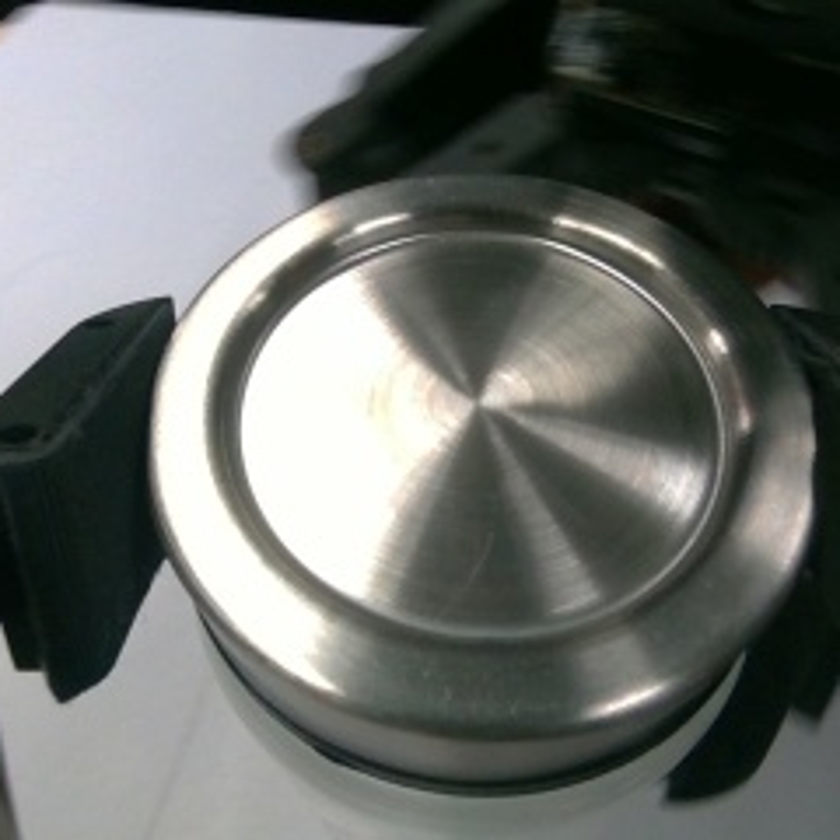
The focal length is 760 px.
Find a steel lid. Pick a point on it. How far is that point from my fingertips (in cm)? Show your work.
Where the fingertips would meet: pixel (453, 387), depth: about 10.8 cm
Steel lid: pixel (484, 414), depth: about 8.2 cm
Ahead = object depth - fingertip depth = 8.2 - 10.8 = -2.6 cm
Right of the fingertips: about 0.2 cm
Down from the fingertips: about 0.4 cm
Straight-line distance = sqrt(ahead^2 + right^2 + down^2) = sqrt((-2.6)^2 + 0.2^2 + 0.4^2) = 2.6 cm
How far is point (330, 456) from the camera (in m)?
0.080
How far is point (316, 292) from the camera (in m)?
0.090
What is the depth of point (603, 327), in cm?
8.7
